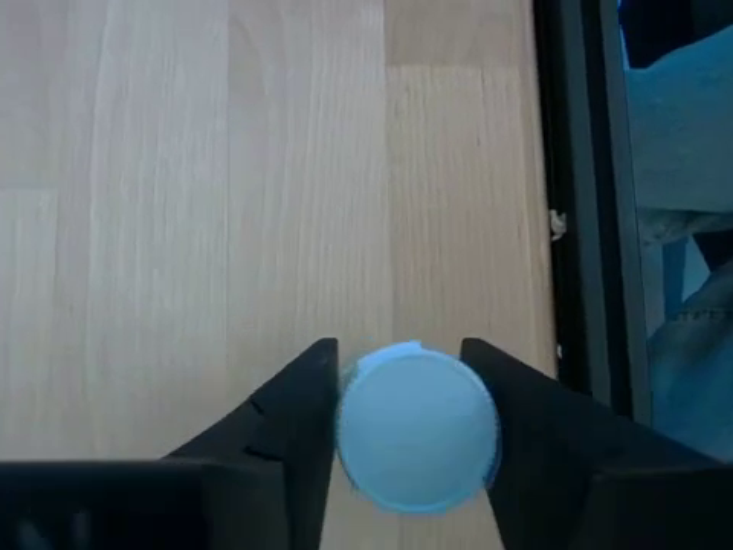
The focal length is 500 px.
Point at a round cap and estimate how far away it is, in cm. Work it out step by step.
Position in the image: (417, 413)
Edge pixels: (338, 427), (498, 427)
Span in pixels = 498 − 338 = 160 px
True span ≈ 2.6 cm
Depth = focal length × true span / span in pixels = 500 × 2.6 / 160 = 8.1 cm
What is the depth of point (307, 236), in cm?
14.4
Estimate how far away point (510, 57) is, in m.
0.157
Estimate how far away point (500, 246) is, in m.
0.149
